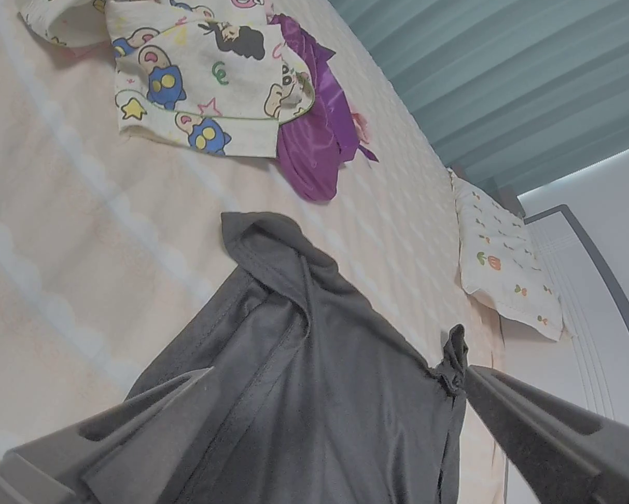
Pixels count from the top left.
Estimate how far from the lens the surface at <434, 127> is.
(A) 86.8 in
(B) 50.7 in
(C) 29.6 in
B
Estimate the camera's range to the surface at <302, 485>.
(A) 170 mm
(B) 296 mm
A
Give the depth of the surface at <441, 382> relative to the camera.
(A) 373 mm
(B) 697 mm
A
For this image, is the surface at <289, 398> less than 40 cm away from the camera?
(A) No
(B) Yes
B
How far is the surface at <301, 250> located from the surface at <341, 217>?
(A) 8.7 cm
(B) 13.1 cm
B
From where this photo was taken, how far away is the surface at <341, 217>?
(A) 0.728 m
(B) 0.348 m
B
